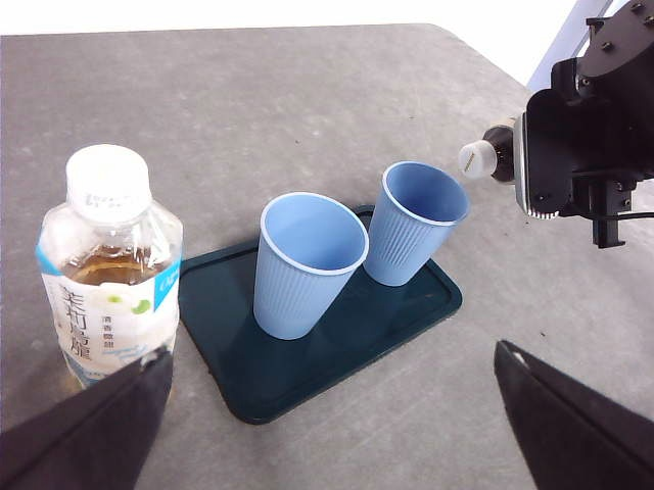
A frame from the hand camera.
fingertip move to the bottle @ (109, 244)	Left 9.8 cm, up 0.1 cm, forward 8.4 cm.
sideways move to the white cap @ (105, 174)	Left 9.2 cm.
end effector to the white cap @ (105, 174) axial	7.9 cm.
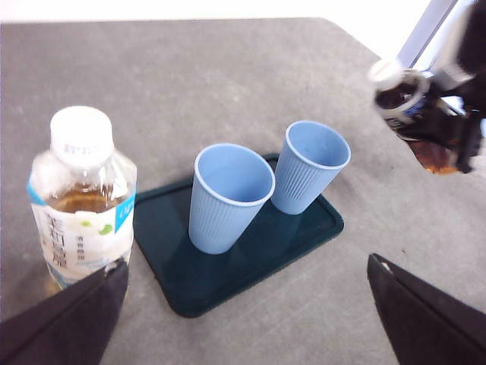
fingertip move to the bottle @ (81, 180)	Left 9.7 cm, up 0.3 cm, forward 8.2 cm.
